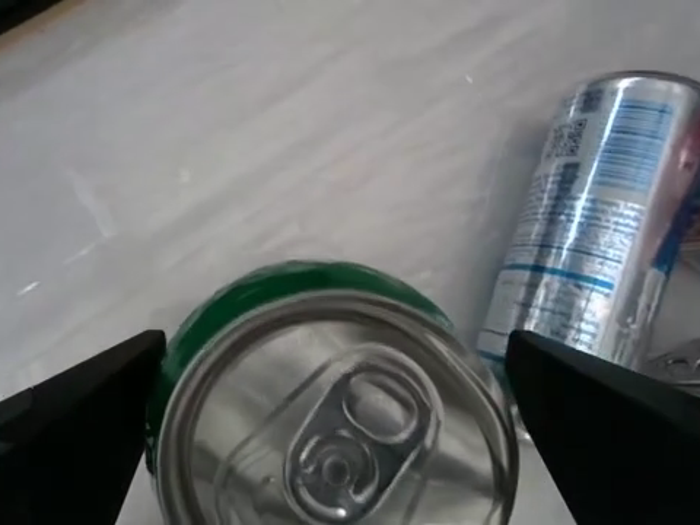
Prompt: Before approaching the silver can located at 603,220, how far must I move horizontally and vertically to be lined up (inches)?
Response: 3.6in to the right, then 0.7in up

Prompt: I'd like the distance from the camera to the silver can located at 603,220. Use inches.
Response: roughly 6.0in

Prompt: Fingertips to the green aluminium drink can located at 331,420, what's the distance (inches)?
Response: roughly 1.0in

